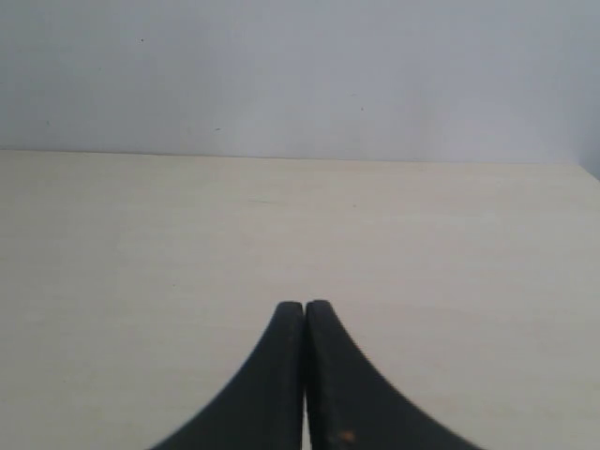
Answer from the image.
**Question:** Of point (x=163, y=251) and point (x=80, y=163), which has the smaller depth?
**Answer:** point (x=163, y=251)

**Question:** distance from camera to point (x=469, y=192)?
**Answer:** 61.5 cm

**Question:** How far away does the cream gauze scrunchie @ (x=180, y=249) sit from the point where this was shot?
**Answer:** no cream gauze scrunchie in this image

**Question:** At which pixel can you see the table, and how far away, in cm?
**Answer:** (x=281, y=225), 53.3 cm

